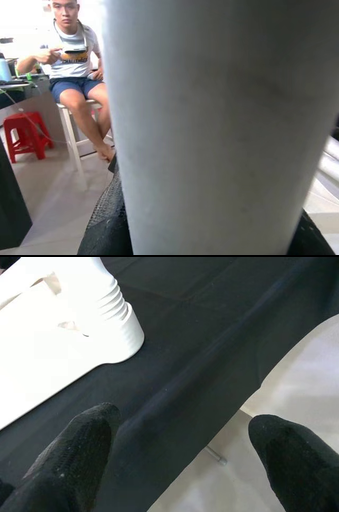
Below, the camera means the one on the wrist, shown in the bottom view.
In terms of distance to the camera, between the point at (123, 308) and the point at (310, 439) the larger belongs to the point at (123, 308).
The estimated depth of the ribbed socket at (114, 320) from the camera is 206mm.
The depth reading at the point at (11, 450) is 213mm.
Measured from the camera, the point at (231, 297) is 276mm away.
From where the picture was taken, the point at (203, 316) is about 269mm away.
